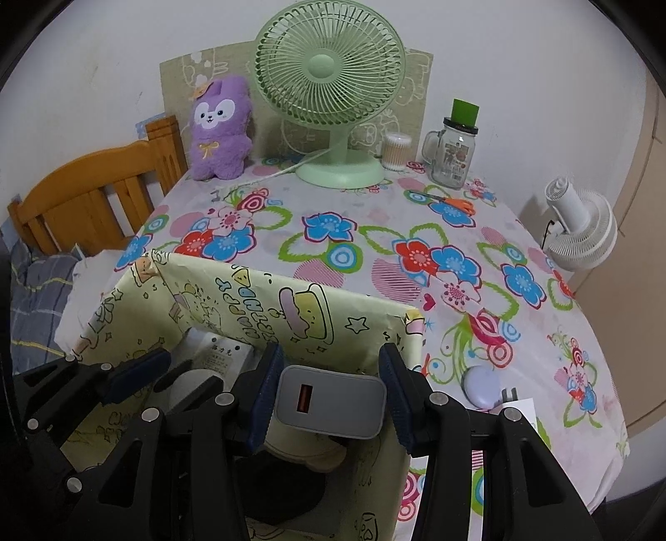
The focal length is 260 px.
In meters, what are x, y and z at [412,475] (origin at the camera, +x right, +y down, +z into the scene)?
(0.061, 0.143, 0.147)

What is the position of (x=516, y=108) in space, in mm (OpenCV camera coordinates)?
(480, -456, 410)

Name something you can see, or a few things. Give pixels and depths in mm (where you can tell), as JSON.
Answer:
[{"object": "bench", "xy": [375, 233], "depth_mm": 335}, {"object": "white plug", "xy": [523, 410]}, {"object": "white fan", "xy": [583, 225]}, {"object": "pale round case", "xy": [483, 385], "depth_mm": 192}, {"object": "purple plush toy", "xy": [221, 129], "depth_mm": 379}, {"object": "green fan", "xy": [329, 96], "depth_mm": 277}]

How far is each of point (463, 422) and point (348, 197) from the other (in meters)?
0.38

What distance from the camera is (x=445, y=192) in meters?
0.45

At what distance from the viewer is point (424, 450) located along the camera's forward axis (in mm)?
63

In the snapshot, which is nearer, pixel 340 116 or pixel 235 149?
pixel 340 116

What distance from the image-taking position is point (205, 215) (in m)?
0.36

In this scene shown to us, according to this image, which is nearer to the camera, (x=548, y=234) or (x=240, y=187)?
(x=240, y=187)

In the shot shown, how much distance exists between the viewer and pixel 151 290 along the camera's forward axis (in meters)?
0.16

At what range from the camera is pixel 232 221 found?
34.3cm

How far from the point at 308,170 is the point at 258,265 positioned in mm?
240

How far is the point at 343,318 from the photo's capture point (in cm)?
14.3

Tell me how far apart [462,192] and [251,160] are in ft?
1.52

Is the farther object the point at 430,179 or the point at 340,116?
the point at 430,179

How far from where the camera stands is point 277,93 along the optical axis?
0.29 m

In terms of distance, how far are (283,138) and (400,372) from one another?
55.6 centimetres

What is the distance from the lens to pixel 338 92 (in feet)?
0.89
